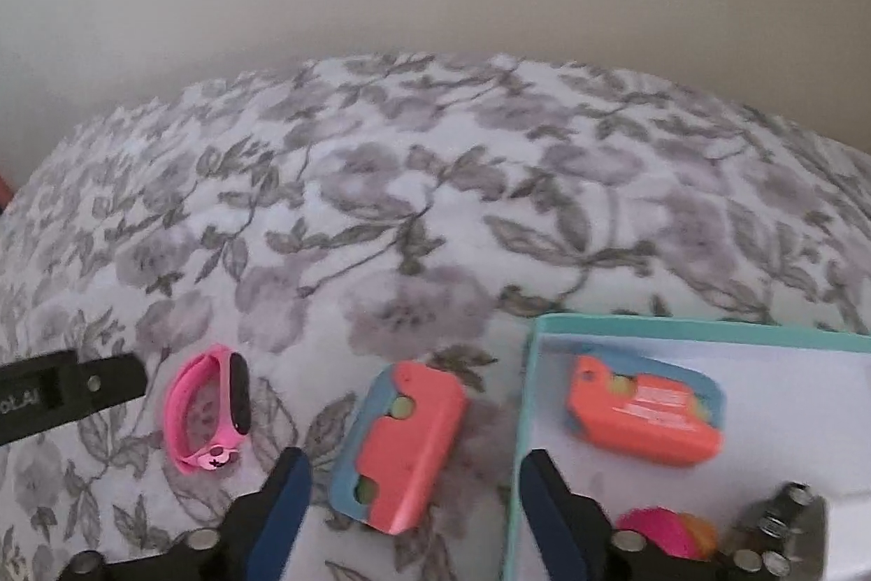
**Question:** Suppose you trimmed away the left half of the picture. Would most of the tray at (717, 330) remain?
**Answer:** yes

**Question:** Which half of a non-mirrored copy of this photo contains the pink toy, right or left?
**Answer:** right

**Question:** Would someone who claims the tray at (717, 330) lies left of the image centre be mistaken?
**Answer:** yes

